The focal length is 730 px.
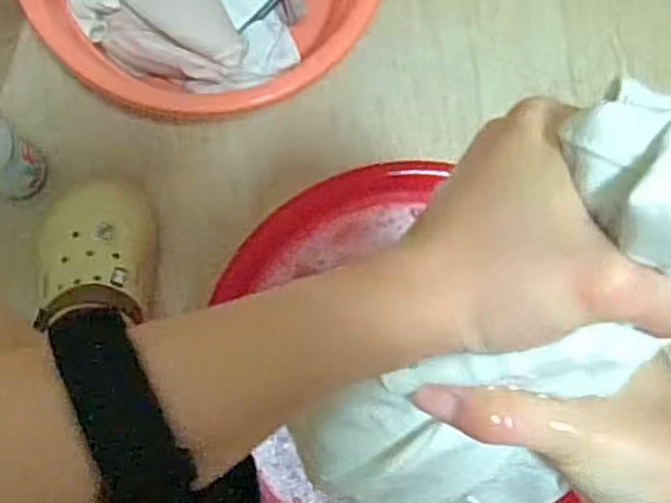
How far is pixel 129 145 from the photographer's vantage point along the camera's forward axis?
767 millimetres

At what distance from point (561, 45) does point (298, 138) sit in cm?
29.5

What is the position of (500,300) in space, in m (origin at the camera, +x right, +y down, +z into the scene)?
(0.050, 0.015, 0.227)

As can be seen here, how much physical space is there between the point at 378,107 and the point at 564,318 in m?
0.569

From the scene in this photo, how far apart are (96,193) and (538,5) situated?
501mm

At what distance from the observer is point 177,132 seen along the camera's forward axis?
772mm

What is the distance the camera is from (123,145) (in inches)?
30.17

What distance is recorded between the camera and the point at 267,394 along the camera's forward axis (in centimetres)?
23.0

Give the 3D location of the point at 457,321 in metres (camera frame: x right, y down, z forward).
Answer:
(0.038, 0.022, 0.233)

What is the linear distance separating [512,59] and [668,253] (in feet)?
2.024

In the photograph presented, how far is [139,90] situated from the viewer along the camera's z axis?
0.678m

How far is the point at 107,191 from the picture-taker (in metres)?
0.720

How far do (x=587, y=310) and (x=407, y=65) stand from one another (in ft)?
1.964

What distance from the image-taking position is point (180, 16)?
698 millimetres

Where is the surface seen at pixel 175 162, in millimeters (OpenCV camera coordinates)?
(-169, -93, 765)

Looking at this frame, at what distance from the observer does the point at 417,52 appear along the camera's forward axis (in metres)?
0.782

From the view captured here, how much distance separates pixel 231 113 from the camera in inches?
27.42
